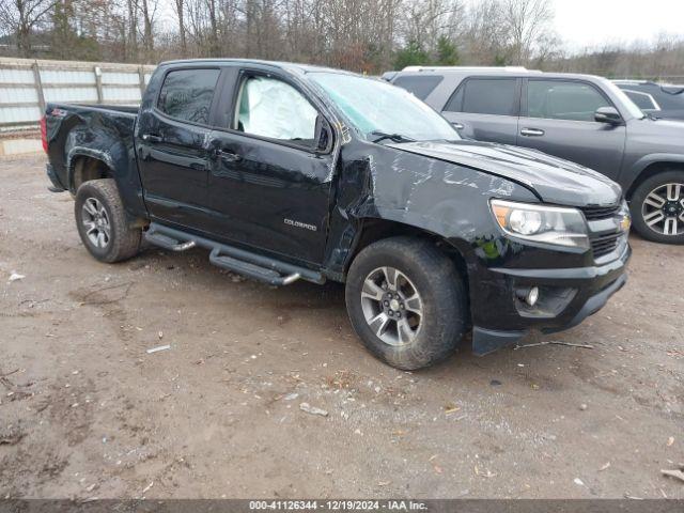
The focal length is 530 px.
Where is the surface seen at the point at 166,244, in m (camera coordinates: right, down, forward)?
(-1.49, -0.10, 4.53)

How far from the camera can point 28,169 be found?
36.8 ft

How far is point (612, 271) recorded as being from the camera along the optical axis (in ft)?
10.4

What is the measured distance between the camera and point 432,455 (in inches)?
105

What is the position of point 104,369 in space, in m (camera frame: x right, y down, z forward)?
(-1.50, 0.71, 3.37)

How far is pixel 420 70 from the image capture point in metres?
7.82

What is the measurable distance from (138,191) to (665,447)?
431 cm

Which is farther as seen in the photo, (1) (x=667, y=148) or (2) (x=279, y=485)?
(1) (x=667, y=148)

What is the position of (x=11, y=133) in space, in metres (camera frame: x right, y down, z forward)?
(-8.81, -3.29, 14.23)

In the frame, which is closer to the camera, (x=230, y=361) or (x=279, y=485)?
(x=279, y=485)

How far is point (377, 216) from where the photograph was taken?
10.6ft

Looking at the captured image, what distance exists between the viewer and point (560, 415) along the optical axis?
3016mm

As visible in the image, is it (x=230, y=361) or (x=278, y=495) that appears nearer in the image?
(x=278, y=495)

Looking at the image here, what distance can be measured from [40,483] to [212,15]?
28081mm

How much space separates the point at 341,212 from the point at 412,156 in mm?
573

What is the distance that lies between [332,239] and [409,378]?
3.34 feet

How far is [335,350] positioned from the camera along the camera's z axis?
12.1 feet

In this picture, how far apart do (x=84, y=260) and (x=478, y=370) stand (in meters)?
4.06

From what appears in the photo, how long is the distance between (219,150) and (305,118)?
29.1 inches

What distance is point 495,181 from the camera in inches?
117

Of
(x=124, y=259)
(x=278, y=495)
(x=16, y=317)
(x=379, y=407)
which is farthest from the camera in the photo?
(x=124, y=259)

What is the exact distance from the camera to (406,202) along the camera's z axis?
314 centimetres

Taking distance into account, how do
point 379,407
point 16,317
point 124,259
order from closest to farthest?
1. point 379,407
2. point 16,317
3. point 124,259
